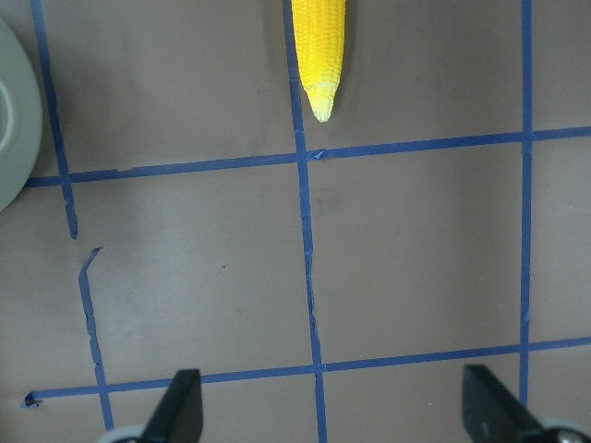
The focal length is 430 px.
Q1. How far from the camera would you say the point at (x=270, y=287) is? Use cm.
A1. Close to 47.0 centimetres.

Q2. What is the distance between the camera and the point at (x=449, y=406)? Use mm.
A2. About 506 millimetres.

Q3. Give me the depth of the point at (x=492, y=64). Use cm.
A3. 43.3 centimetres.

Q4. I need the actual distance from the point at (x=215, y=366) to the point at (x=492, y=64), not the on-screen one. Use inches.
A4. 17.3 inches

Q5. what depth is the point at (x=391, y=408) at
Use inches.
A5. Estimated at 19.8 inches.

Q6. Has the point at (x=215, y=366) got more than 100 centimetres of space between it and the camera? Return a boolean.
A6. false

